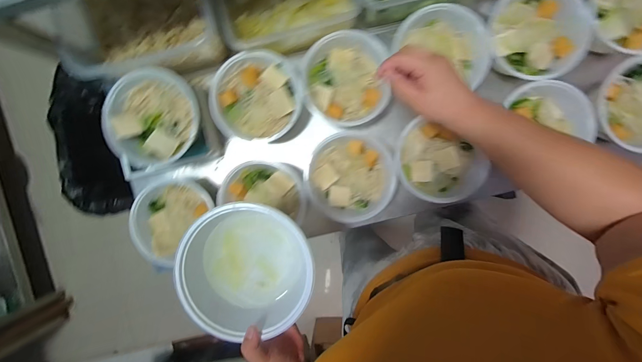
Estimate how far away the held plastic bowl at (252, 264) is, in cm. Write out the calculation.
Edge pixels: (239, 201), (239, 343)
Real span ≈ 20.4 cm
Apparent span = 343 - 201 = 142 px
Focal length ≈ 290 px
Depth = focal length * real span / apparent span = 290 * 20.4 / 142 = 41.7 cm
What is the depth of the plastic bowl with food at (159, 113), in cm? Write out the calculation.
Edge pixels: (148, 66), (148, 166)
Real span ≈ 18.9 cm
Apparent span = 166 - 66 = 100 px
Depth = focal length * real span / apparent span = 290 * 18.9 / 100 = 54.8 cm
